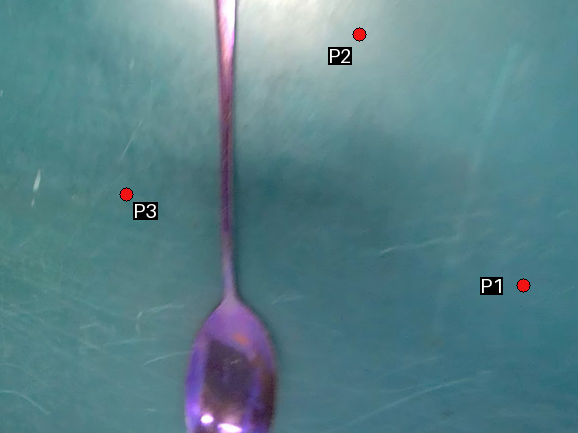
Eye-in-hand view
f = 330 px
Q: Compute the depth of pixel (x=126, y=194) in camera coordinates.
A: About 15.5cm.
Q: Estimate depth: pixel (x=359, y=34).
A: About 15.4cm.
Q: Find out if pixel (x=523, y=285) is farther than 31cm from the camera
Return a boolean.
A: False
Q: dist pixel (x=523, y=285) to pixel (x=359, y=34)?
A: Around 12.8cm, point to point.
